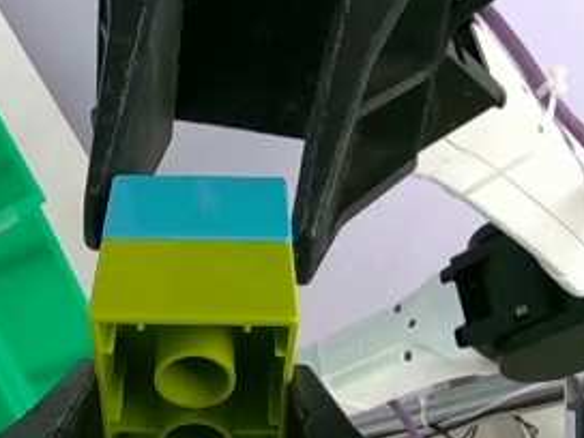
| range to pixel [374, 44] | 16.6 cm |
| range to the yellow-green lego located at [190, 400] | 13.3 cm |
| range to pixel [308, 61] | 21.6 cm |
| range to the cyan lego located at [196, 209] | 14.4 cm |
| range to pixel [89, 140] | 87.0 cm |
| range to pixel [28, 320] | 60.5 cm |
